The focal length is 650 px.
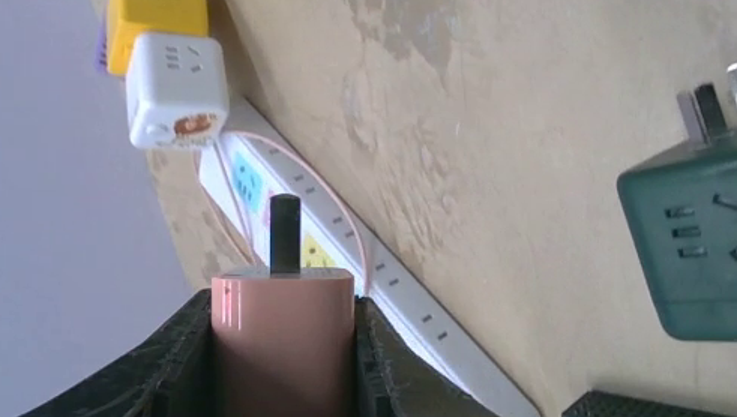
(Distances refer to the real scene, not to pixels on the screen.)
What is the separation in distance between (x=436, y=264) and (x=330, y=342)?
0.26 meters

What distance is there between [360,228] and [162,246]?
341 mm

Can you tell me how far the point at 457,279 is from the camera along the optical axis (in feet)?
1.19

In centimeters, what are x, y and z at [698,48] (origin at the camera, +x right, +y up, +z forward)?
(11.6, 5.7, 23.4)

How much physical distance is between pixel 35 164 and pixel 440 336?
0.45m

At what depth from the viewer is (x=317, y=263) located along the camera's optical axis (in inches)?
16.10

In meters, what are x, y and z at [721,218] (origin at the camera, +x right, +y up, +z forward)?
(0.099, -0.003, 0.189)

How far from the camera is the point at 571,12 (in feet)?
0.87

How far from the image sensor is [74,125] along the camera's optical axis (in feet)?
2.06

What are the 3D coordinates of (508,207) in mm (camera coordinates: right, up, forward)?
(67, 0, 320)

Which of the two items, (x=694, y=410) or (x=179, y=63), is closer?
(x=694, y=410)

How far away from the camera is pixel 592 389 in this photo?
0.32m

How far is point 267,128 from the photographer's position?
452 millimetres

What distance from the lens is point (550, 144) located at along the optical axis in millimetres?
292

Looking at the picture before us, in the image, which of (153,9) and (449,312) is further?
(153,9)

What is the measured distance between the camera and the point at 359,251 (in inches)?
15.33

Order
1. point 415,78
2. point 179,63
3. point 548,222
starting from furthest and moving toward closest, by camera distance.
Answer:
point 179,63, point 415,78, point 548,222

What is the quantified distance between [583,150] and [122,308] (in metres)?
0.51

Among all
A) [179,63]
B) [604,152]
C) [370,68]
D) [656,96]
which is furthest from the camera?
[179,63]

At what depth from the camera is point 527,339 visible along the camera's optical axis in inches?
13.29

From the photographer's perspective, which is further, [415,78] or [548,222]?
[415,78]

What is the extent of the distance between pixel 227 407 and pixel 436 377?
0.04 meters

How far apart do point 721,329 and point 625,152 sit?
0.09 m
